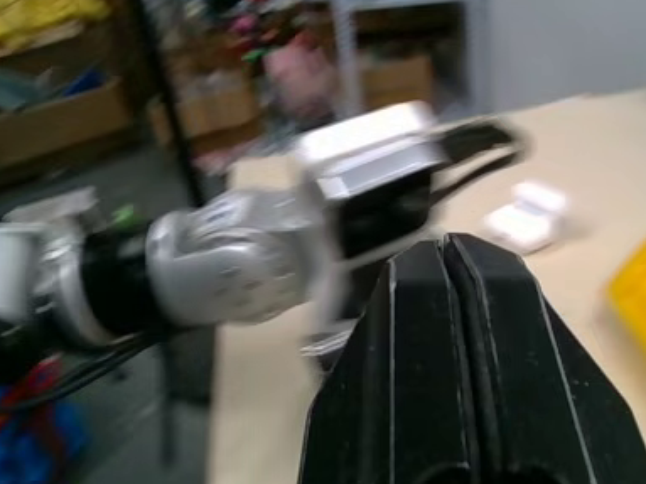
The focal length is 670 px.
Query: I want the depth gap: how far behind the surface at (x=528, y=280) is the surface at (x=154, y=221)? Reply in plain English.
Result: The gap is 0.255 m.
Query: I want the depth gap: how far behind the surface at (x=338, y=370) is the surface at (x=311, y=262)? Reply in plain English.
Result: The gap is 0.224 m.
Query: I want the depth gap: how far behind the surface at (x=280, y=221) is the surface at (x=142, y=343)? Reply in plain English.
Result: The gap is 0.057 m.
Query: What's the as-the-crow-flies distance from the surface at (x=154, y=221) to the surface at (x=142, y=343)? Reply in plain English.
Result: Somewhere around 0.066 m.
Query: The surface at (x=338, y=370) to the surface at (x=424, y=122), how far? Reply in plain English.
Result: Roughly 0.212 m.
Query: Report the point-to-point distance between the surface at (x=280, y=221) and the surface at (x=311, y=262). Reply in plain English.
Result: Straight line: 0.022 m.
